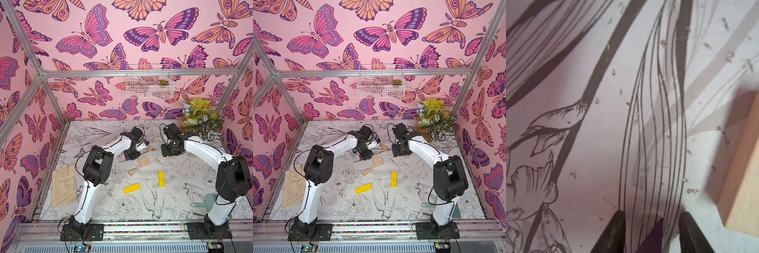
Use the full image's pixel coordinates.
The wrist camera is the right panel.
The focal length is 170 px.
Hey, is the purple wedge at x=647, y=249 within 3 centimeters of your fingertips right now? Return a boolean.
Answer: true
